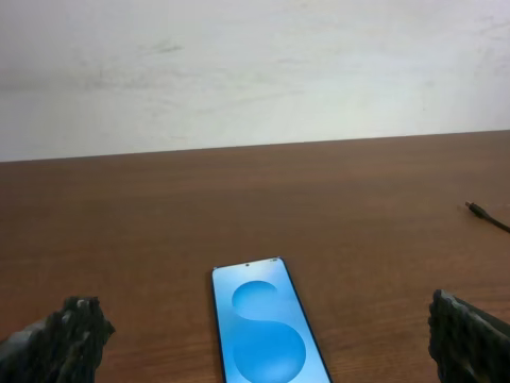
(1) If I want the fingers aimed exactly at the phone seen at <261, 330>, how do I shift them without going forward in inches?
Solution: It needs 0.3 inches left and 6.0 inches down.
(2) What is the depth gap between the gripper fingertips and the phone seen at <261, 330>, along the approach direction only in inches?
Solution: About 5.2 inches along the axis.
